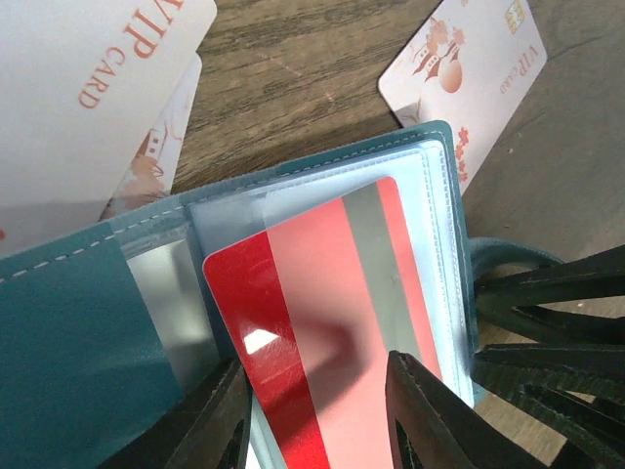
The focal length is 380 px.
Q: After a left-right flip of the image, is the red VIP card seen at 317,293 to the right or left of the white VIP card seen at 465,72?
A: Right.
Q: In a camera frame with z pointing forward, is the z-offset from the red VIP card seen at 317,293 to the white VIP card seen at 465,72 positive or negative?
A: Positive.
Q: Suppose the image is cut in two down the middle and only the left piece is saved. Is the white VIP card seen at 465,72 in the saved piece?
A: No.
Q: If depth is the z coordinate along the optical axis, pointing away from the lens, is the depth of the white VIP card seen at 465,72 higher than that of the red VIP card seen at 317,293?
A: Yes.
